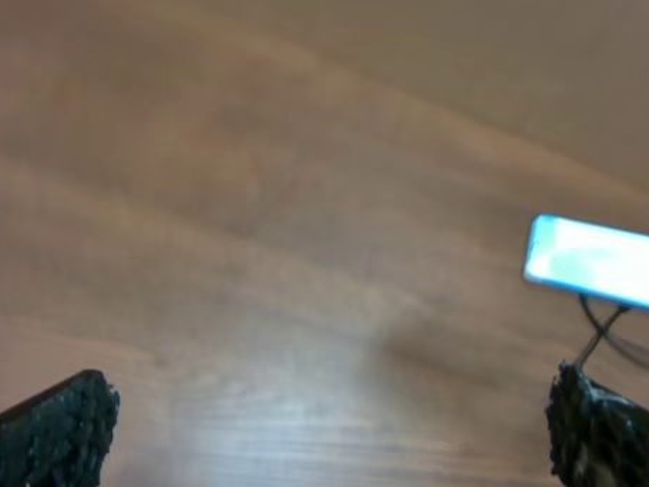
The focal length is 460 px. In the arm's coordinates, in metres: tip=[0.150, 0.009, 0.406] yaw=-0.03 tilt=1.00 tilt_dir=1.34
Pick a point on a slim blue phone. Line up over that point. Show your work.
Slim blue phone: pixel (601, 261)
Where the gripper would land: (207, 467)
Gap right in the picture ≈ 0.278 m
Gap up in the picture ≈ 0.148 m
Picture right, in the arm's axes = (cos(yaw), sin(yaw)) = (cos(-0.03), sin(-0.03)) = (1.000, -0.030)
Picture up, in the arm's axes = (-sin(yaw), cos(yaw)) = (0.030, 1.000)
Move = gap right · picture right + gap up · picture up = 0.278 · (1.000, -0.030) + 0.148 · (0.030, 1.000) = (0.282, 0.140) m
Target = tip + move = (0.150, 0.009) + (0.282, 0.140) = (0.432, 0.149) m
Distance to move = √(0.282² + 0.140²) = 0.315 m
Already lined up (within 0.02 m)? 0.315 ≥ 0.02, so no
